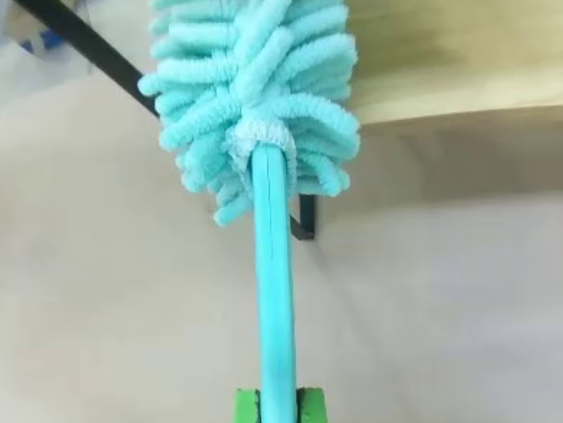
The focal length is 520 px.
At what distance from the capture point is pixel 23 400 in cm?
43.3

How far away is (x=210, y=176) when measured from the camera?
0.156 metres

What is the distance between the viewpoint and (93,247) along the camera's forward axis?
45.3 centimetres

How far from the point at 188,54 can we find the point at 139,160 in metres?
0.325

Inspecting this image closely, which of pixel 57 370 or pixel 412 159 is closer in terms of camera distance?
pixel 412 159

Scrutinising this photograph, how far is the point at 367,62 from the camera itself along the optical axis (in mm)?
237

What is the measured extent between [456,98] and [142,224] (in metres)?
0.305

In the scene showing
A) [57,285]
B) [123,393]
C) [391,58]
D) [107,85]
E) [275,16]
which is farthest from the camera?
[107,85]

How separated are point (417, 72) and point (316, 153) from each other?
0.101 metres

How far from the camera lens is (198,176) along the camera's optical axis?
0.155 metres

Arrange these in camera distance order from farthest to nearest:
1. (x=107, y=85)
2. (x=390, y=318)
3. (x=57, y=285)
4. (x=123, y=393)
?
1. (x=107, y=85)
2. (x=57, y=285)
3. (x=123, y=393)
4. (x=390, y=318)

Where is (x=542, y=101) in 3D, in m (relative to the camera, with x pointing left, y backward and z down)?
(-0.113, -0.205, -0.050)

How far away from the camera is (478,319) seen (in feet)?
1.100

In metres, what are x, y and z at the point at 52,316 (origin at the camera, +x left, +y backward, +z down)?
(0.214, -0.448, 0.096)

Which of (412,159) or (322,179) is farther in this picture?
(412,159)

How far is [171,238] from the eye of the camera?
0.429 metres

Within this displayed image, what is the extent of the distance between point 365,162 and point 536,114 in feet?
0.629

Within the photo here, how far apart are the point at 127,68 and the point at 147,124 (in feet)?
1.024

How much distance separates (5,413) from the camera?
43.6cm

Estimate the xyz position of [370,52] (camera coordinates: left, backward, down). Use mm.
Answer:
(-42, -239, -76)

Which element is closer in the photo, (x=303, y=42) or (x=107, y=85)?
(x=303, y=42)

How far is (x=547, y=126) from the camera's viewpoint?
0.357 metres

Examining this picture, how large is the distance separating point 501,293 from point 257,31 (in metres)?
0.270
